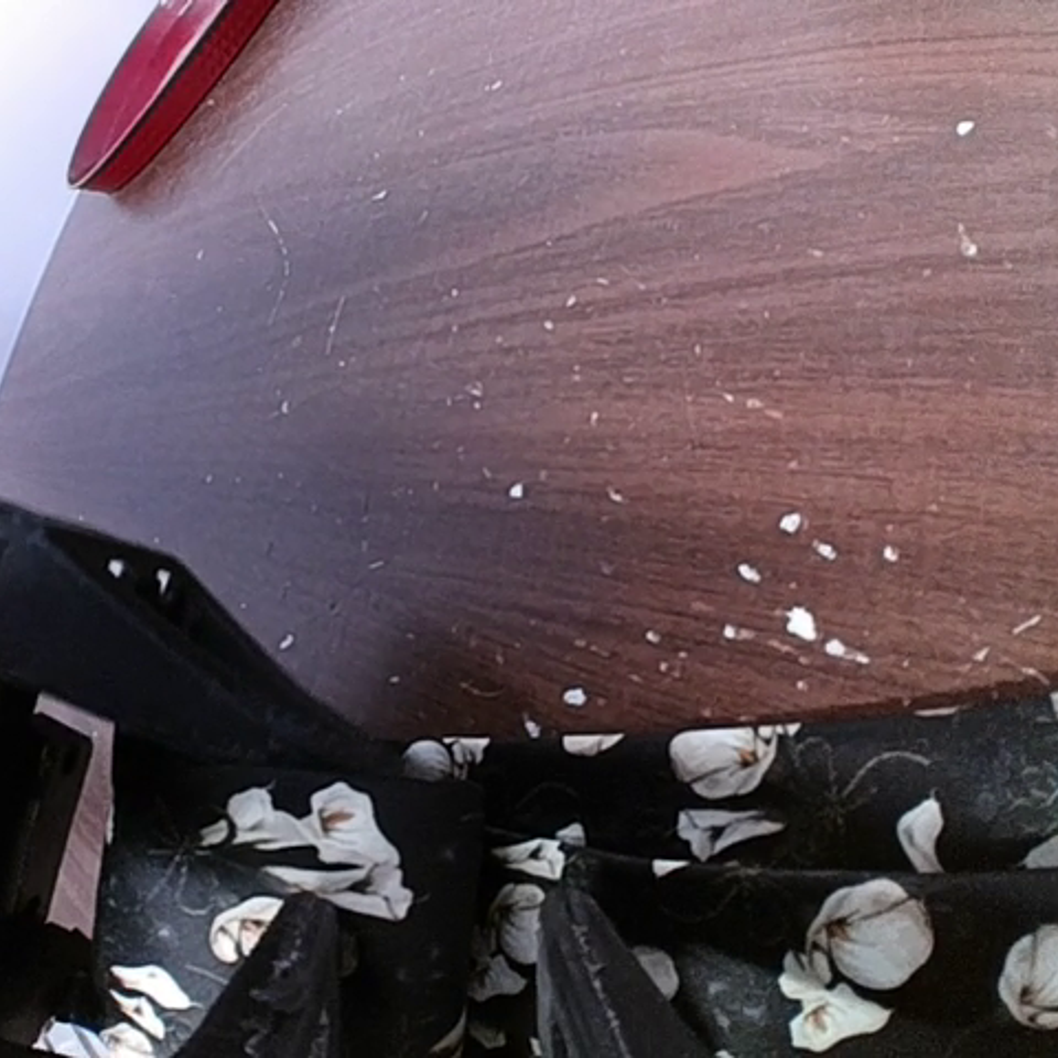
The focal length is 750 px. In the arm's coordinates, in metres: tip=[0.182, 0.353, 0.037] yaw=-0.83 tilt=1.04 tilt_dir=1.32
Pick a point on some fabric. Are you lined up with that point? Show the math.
Fabric: pixel (847, 887)
Spot straight below the gripper: (436, 927)
Gap right in the picture ~ 0.050 m
Gap up in the picture ~ 0.002 m
Picture right, in the arm's axes = (cos(yaw), sin(yaw)) = (cos(-0.83), sin(-0.83)) = (0.675, -0.738)
Picture up, in the arm's axes = (-sin(yaw), cos(yaw)) = (0.738, 0.675)
Move = gap right * picture right + gap up * picture up = 0.050 * (0.675, -0.738) + 0.002 * (0.738, 0.675) = (0.035, -0.036) m
Target = tip + move = (0.182, 0.353) + (0.035, -0.036) = (0.217, 0.317) m
Length of the move = sqrt(0.035**2 + (-0.036)**2) = 0.050 m
Lined up (within 0.02 m)? 0.050 >= 0.02, so no
